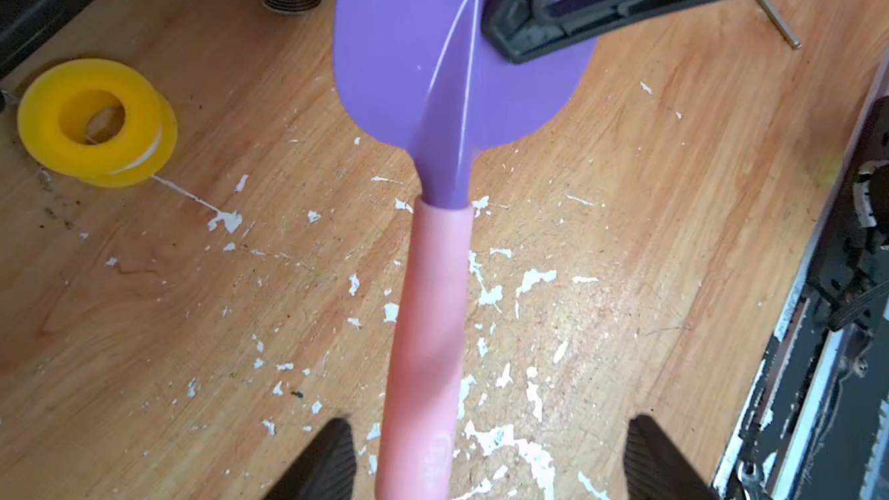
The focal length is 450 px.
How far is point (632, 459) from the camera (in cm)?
9.1
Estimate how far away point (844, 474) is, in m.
0.336
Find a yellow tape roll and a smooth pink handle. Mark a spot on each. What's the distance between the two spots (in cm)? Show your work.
Yellow tape roll: at (84, 87), depth ≈ 22.1 cm
Smooth pink handle: at (428, 346), depth ≈ 12.0 cm
Difference in the image plane ≈ 20.4 cm
Depth difference = 22.1 − 12.0 = 10.1 cm
Distance = √(difference in the image plane² + depth difference²) = √(20.4² + 10.1²) = 22.8 cm
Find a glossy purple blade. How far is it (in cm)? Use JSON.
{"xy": [433, 93], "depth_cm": 11.4}
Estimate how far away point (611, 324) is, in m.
0.304
